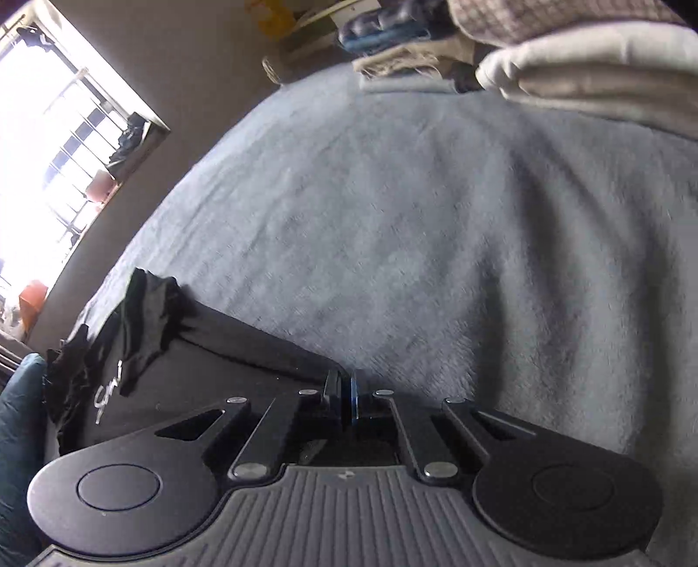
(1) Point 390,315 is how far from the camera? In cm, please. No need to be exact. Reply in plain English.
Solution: The camera sees point 390,315 at a depth of 21 centimeters.
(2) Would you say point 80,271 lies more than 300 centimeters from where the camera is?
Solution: No
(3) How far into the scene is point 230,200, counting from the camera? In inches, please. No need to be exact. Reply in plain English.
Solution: The camera is separated from point 230,200 by 19 inches.
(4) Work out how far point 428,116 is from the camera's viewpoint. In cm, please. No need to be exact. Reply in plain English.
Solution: Point 428,116 sits 32 centimeters from the camera.
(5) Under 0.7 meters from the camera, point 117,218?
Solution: No
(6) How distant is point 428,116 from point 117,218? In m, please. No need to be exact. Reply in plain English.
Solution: Measured in 3D, the distance from point 117,218 to point 428,116 is 1.55 meters.
